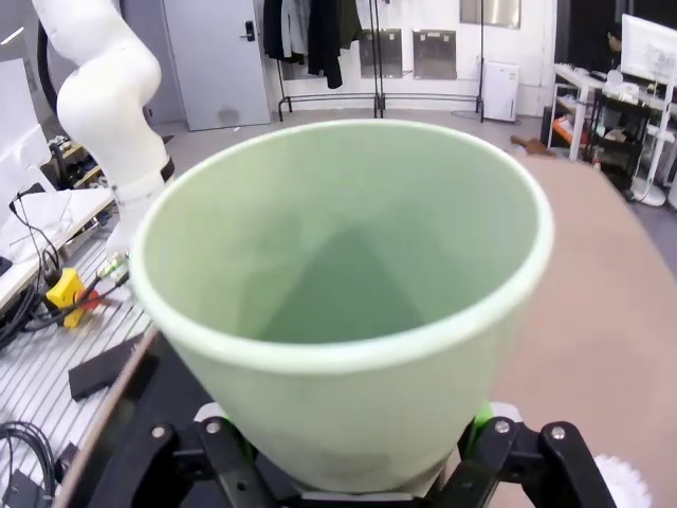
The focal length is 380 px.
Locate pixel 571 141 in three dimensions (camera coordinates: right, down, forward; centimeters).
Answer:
(169.3, -90.9, 229.9)

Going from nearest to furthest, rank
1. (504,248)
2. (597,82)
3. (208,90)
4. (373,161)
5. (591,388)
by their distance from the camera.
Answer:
(504,248)
(373,161)
(591,388)
(597,82)
(208,90)

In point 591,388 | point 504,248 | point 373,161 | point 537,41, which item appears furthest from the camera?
point 537,41

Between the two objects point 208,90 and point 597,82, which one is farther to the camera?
point 208,90

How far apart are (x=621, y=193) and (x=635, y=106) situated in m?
0.65

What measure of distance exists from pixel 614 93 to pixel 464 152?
2.67 m

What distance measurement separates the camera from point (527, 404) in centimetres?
25.6

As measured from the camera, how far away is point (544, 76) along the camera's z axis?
3.19m

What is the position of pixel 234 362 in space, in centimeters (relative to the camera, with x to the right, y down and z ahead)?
(-1.5, 1.4, 5.3)

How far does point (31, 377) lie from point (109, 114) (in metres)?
0.46

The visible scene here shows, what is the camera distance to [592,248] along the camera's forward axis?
0.39 metres

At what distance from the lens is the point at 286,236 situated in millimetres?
112

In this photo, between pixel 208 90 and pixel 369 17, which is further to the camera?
pixel 208 90

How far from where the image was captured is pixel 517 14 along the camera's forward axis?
2865 millimetres

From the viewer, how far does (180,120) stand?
4367mm

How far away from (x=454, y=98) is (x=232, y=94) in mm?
2333

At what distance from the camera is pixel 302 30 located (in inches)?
126.09

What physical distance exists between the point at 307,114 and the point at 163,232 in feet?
13.54

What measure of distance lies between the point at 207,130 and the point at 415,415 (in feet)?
14.41

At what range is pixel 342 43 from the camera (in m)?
3.16

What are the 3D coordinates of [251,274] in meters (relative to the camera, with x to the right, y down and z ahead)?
(-0.026, 0.003, 0.109)

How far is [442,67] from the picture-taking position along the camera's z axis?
3.40 meters

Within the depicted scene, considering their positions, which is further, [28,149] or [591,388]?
[28,149]
